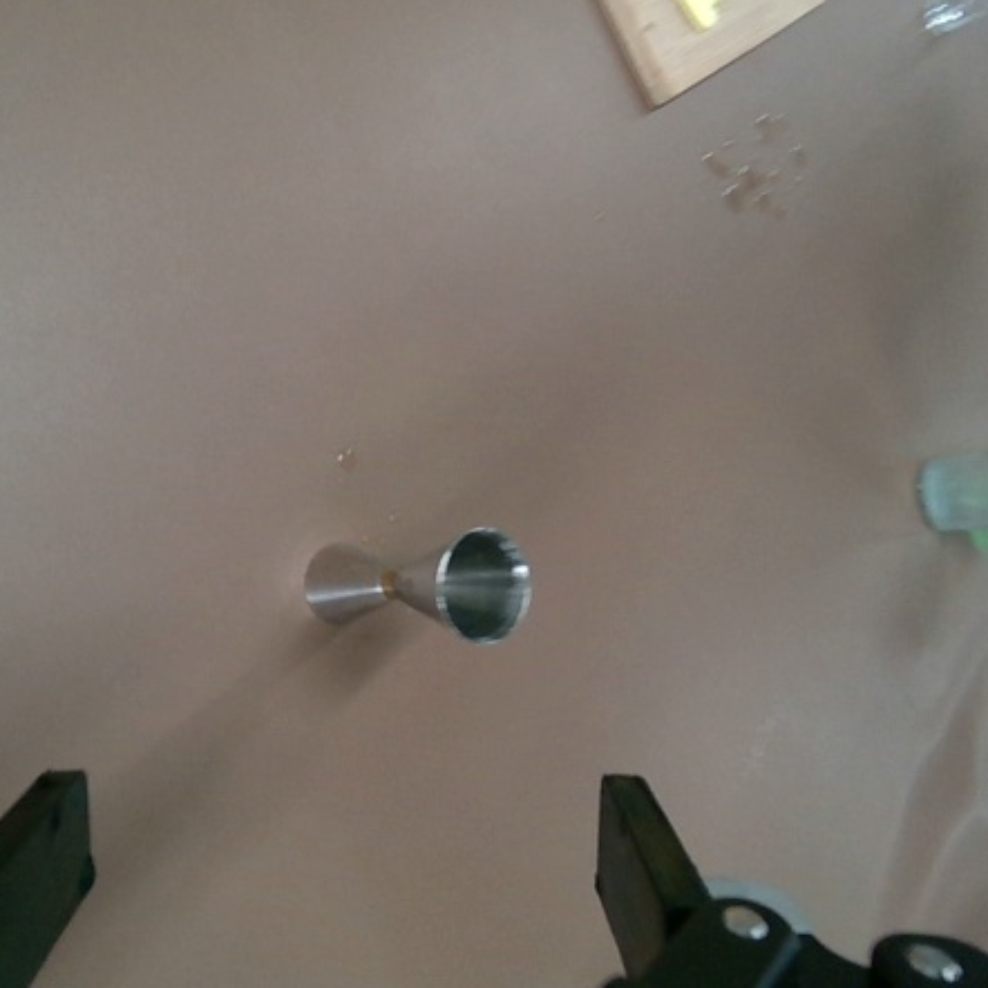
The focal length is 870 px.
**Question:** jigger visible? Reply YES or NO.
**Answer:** YES.

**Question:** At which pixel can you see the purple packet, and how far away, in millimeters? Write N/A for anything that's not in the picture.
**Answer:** N/A

